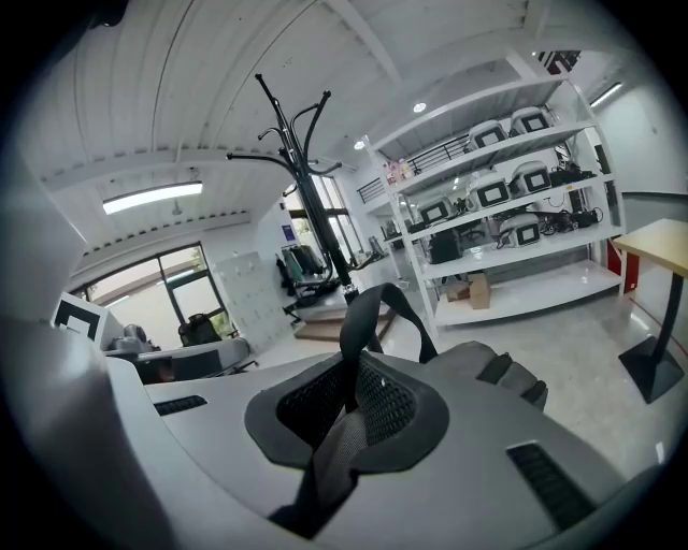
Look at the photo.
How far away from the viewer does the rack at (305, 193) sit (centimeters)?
42.9 centimeters.
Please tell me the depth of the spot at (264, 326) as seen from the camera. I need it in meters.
2.800 meters.
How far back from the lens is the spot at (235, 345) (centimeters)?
12.8 centimeters.
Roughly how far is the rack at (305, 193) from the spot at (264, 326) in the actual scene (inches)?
120.9 inches.
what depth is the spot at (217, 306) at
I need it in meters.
2.757 meters.
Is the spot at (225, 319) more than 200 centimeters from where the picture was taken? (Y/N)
Y.
